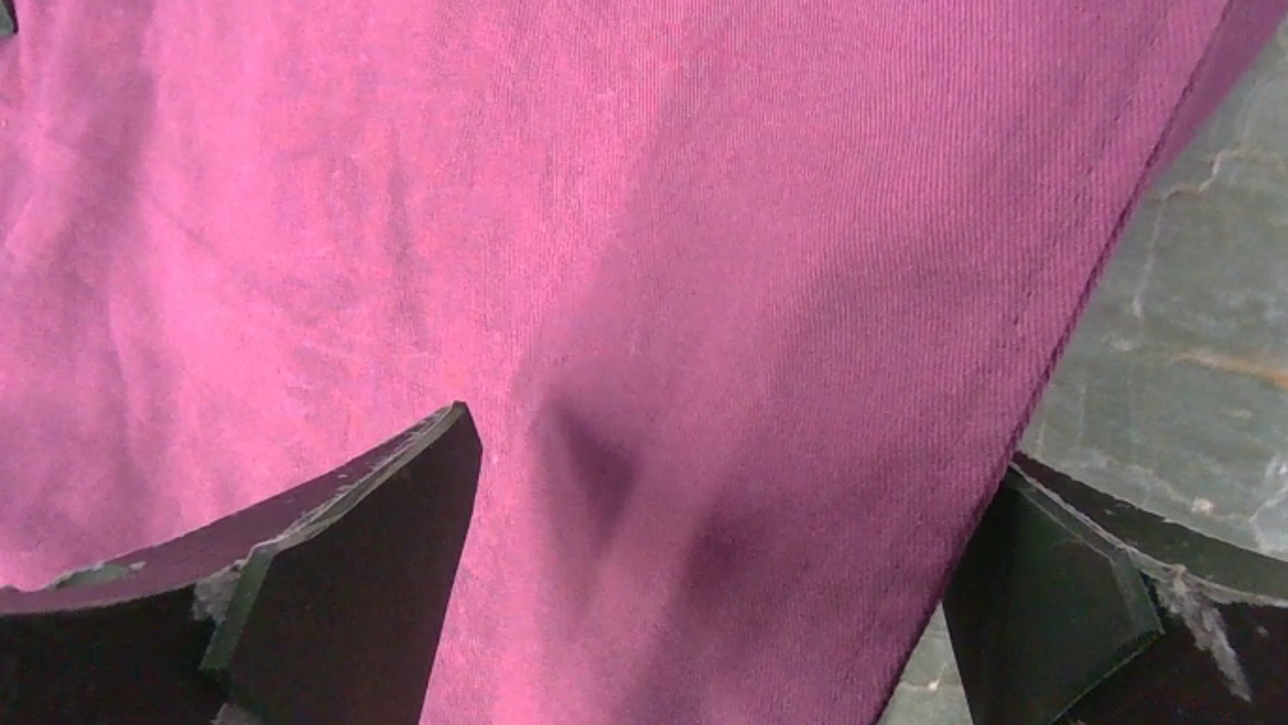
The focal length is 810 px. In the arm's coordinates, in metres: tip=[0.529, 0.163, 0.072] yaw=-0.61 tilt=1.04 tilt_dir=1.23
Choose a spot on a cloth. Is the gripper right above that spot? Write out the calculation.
Cloth: at (652, 160)
Going straight down, the gripper lands at: (691, 422)
Error right in the picture ≈ -0.006 m
Error up in the picture ≈ 0.049 m
Picture right, in the arm's axes = (cos(yaw), sin(yaw)) = (cos(-0.61), sin(-0.61)) = (0.820, -0.573)
Picture up, in the arm's axes = (-sin(yaw), cos(yaw)) = (0.573, 0.820)
Move = error right · picture right + error up · picture up = -0.006 · (0.820, -0.573) + 0.049 · (0.573, 0.820) = (0.023, 0.044) m
New position = tip + move = (0.529, 0.163) + (0.023, 0.044) = (0.552, 0.207) m
Length of the move = √(0.023² + 0.044²) = 0.050 m
Lined up (within 0.02 m)? 0.050 ≥ 0.02, so no
